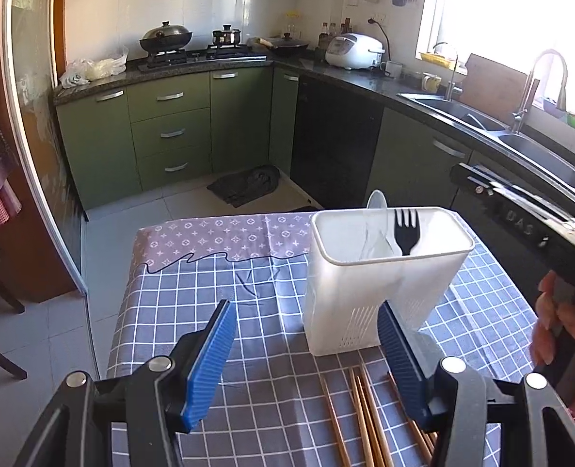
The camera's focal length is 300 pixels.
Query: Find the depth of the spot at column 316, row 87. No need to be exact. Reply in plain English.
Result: I'd say 135 cm.
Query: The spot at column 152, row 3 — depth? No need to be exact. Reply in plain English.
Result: Estimated at 138 cm.
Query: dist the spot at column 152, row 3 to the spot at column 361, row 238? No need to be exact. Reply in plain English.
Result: It's about 211 cm.
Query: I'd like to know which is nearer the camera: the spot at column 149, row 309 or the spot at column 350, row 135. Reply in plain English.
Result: The spot at column 149, row 309, I think.
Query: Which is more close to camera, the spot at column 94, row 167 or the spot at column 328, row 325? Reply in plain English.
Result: Looks like the spot at column 328, row 325.
